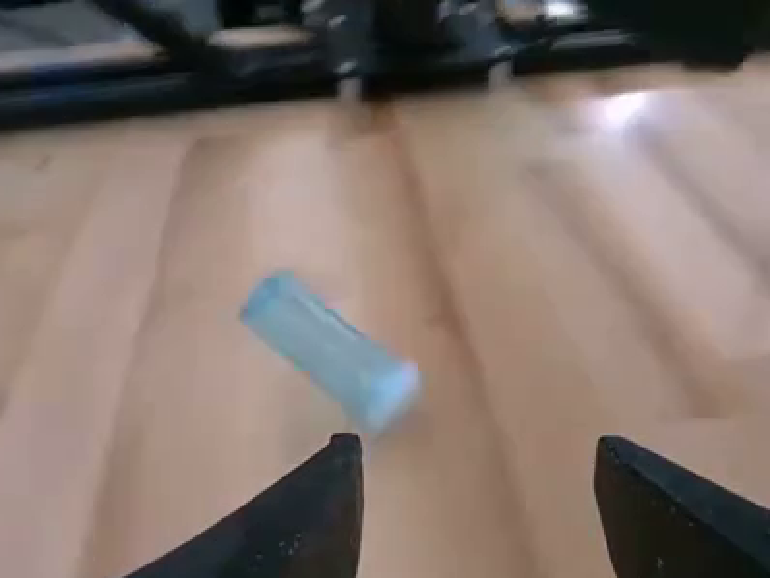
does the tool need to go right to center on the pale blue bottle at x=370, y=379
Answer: no
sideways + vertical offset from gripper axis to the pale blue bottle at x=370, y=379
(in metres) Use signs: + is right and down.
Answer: [-0.032, 0.034]
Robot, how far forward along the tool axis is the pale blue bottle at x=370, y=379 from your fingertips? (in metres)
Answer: 0.112
